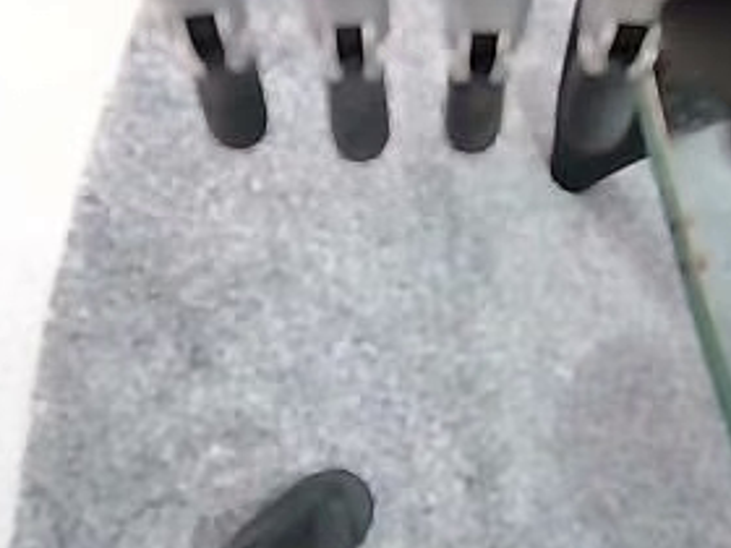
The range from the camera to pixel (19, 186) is 69.8 cm.
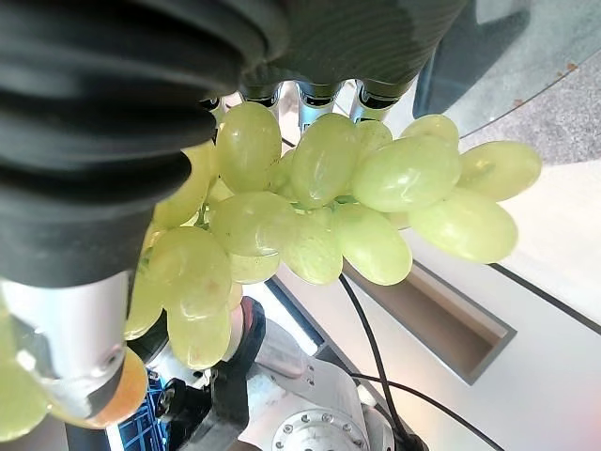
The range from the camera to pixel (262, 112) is 10.6 cm.
